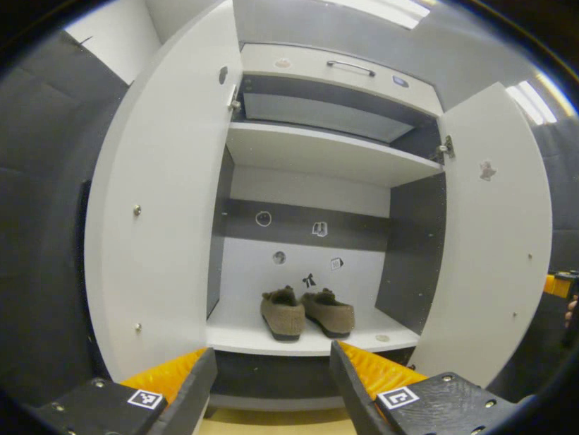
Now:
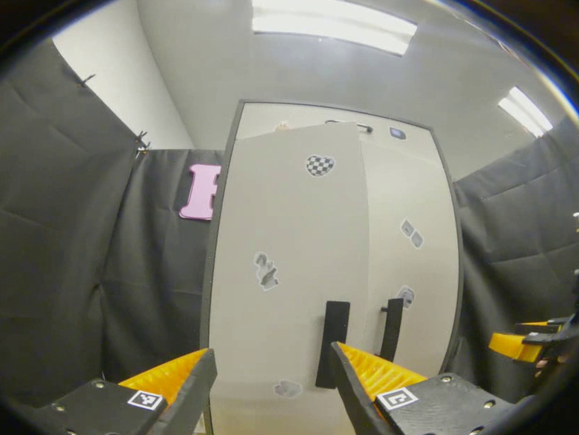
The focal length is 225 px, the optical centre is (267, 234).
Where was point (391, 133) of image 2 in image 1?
[393, 81]
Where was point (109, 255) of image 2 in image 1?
hidden
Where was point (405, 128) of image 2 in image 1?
[408, 79]
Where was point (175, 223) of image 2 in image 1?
hidden
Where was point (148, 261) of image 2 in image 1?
hidden
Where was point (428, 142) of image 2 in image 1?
[431, 96]
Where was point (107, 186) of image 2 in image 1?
[94, 131]
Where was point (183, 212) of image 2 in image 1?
hidden
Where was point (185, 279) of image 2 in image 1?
hidden
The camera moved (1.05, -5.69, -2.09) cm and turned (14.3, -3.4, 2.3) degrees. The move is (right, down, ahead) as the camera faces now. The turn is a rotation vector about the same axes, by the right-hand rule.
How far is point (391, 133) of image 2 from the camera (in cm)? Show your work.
Same point in image 1: (393, 81)
Lens distortion: too large to triangulate
Depth by eye ≈ 52.8 cm
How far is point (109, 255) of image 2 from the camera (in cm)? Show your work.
Same point in image 1: hidden, so can't triangulate
Depth by eye ≈ 110.2 cm
